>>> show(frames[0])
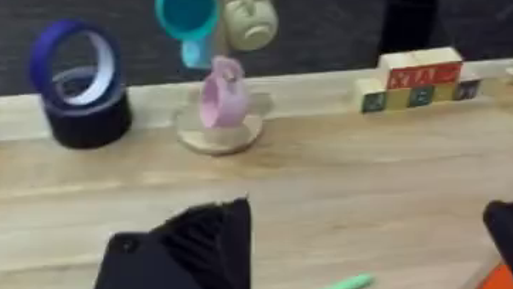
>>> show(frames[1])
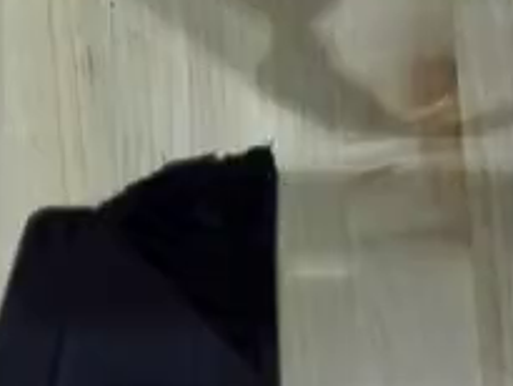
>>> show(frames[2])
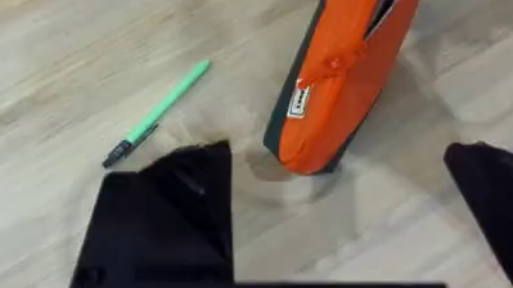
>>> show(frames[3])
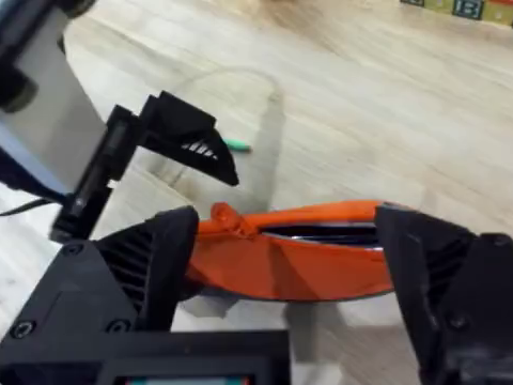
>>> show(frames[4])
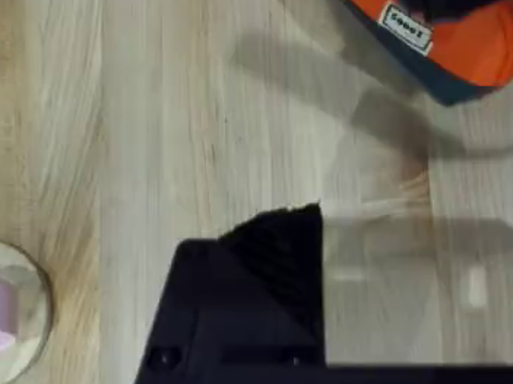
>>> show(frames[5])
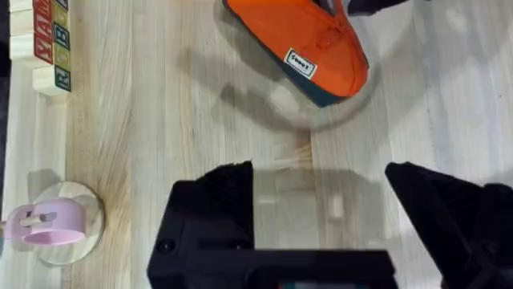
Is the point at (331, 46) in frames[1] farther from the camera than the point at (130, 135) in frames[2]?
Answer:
no
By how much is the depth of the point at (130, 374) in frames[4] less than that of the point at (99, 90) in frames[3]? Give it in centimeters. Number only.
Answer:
17.3
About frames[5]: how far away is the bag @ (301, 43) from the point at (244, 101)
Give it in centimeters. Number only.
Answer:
10.3
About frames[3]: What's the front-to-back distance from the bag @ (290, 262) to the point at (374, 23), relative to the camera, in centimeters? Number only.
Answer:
11.7
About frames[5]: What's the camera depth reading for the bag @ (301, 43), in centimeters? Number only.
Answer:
30.1
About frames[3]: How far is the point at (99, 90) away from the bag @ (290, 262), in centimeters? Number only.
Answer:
38.7
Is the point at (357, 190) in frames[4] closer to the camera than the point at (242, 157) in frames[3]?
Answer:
yes
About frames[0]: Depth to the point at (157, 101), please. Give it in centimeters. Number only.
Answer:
64.4
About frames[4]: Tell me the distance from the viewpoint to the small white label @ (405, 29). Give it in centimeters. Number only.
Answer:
31.3
